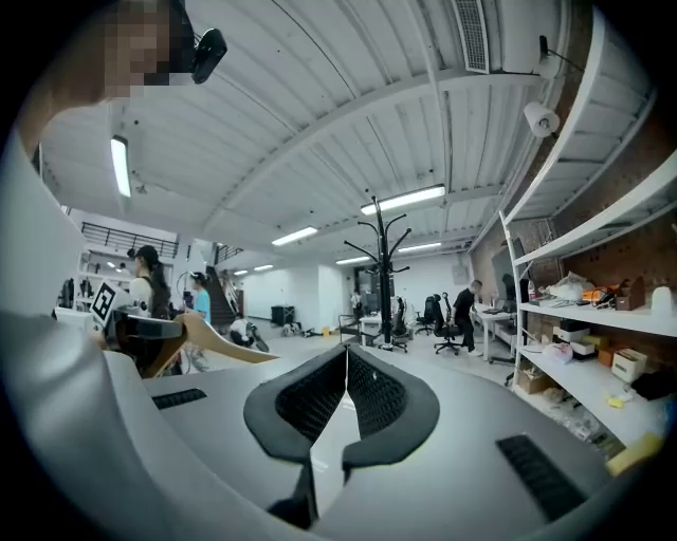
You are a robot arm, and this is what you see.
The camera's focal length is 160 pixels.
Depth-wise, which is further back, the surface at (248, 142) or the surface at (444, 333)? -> surface at (444, 333)
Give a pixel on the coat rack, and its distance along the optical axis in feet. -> (386, 278), 2.5 feet
